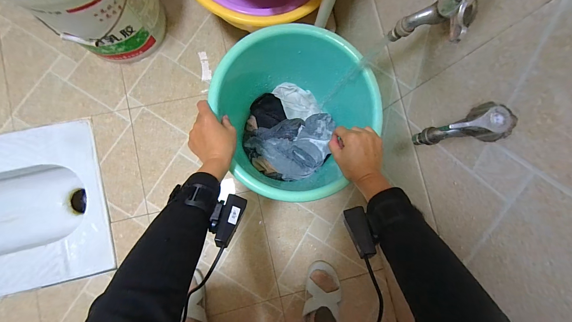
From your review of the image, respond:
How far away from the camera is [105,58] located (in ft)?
2.239

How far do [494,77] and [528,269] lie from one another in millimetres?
229

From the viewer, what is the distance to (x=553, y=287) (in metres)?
0.267

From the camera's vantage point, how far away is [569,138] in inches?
8.81

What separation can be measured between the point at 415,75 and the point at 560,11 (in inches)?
7.66

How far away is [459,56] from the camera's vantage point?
31.9 cm

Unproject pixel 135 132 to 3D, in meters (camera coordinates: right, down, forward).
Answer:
(-0.421, -0.081, 0.689)

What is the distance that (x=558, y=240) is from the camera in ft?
0.825

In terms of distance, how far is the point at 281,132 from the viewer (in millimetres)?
642

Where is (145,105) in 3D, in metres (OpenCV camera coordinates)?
(-0.399, -0.157, 0.696)

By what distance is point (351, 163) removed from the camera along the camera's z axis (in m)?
0.407

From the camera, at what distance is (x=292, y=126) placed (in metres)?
0.637

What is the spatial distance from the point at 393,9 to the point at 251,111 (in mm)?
383

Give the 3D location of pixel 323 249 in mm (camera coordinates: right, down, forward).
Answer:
(106, 251, 697)

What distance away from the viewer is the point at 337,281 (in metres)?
0.667

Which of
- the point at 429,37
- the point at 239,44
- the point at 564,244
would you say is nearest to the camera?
the point at 564,244

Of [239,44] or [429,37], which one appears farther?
[239,44]

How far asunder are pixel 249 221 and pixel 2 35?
0.859 m

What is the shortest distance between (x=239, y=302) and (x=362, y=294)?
0.338m

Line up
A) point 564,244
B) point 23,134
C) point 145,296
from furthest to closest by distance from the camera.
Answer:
point 23,134, point 564,244, point 145,296

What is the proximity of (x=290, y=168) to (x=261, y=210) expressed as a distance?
15.8 cm

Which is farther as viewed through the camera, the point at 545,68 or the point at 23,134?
the point at 23,134

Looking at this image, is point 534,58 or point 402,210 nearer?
point 534,58
